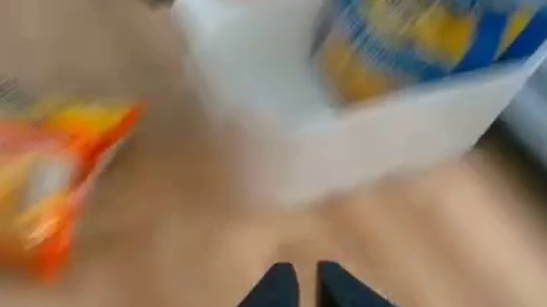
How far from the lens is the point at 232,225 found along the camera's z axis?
0.304 m

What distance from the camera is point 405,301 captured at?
0.284 m

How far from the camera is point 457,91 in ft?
0.958

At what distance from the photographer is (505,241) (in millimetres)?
320

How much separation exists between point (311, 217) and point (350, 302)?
9.13 inches

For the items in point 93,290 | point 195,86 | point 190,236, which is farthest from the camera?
point 195,86

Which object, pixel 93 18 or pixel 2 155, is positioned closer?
pixel 2 155

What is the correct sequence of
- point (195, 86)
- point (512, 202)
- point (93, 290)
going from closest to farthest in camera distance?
point (93, 290) → point (512, 202) → point (195, 86)

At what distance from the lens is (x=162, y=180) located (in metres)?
0.320

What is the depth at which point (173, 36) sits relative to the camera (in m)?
0.414

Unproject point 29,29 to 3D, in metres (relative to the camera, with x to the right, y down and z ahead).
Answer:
(-0.184, -0.093, 0.399)

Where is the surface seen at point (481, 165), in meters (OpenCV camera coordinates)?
(0.141, 0.009, 0.359)

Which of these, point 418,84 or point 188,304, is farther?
point 418,84

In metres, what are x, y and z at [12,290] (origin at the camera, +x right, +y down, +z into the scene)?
(-0.134, 0.070, 0.261)

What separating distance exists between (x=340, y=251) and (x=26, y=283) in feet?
0.561

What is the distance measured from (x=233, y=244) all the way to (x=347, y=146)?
0.084 metres

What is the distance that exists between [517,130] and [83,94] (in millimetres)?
296

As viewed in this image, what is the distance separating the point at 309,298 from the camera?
98mm

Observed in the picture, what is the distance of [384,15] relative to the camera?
33.0 cm

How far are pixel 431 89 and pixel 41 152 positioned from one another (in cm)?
20.7

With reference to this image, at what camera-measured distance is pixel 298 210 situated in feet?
1.037

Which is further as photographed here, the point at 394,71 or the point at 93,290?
the point at 394,71

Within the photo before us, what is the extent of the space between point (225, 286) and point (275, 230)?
47 mm
